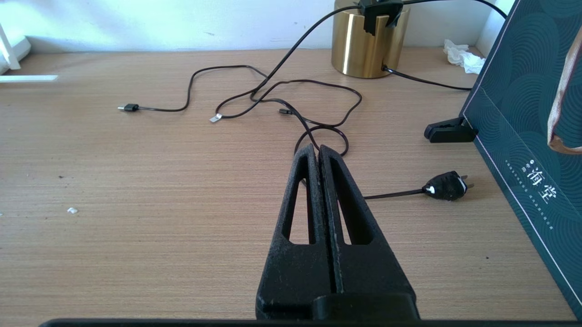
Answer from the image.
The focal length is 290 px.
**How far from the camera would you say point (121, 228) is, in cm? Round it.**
It's roughly 31 cm from the lens.

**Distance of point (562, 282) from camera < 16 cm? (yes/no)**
no

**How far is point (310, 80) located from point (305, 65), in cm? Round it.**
Roughly 5 cm.

